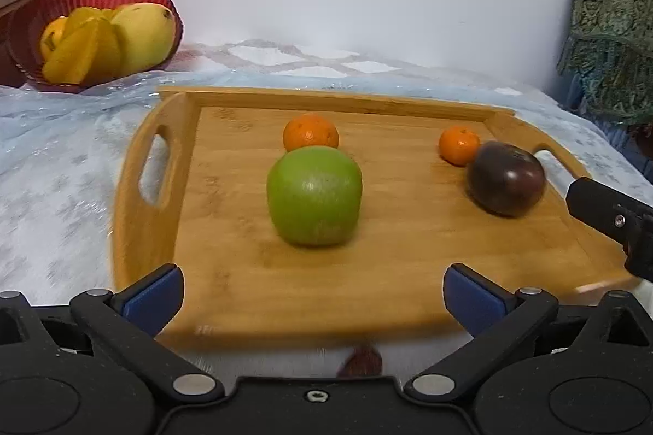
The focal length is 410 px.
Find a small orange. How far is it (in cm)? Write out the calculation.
Position in the image: (459, 145)
Edge pixels: (445, 162), (468, 128)
Span in the image = √((468 − 445)² + (162 − 128)²) = 41 px
Real span ≈ 3.5 cm
Depth = focal length × real span ÷ span in the image = 410 × 3.5 ÷ 41 = 35.0 cm
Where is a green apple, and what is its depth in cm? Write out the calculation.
Position in the image: (314, 195)
Edge pixels: (314, 146), (314, 247)
Span in the image = 247 − 146 = 101 px
Real span ≈ 5.9 cm
Depth = focal length × real span ÷ span in the image = 410 × 5.9 ÷ 101 = 24.0 cm
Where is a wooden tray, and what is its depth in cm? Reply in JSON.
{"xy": [144, 217], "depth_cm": 22.1}
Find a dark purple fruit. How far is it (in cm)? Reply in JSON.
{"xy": [506, 179], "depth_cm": 27.2}
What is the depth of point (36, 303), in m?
0.188
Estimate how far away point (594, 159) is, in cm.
43.4
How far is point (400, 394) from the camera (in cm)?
5.9
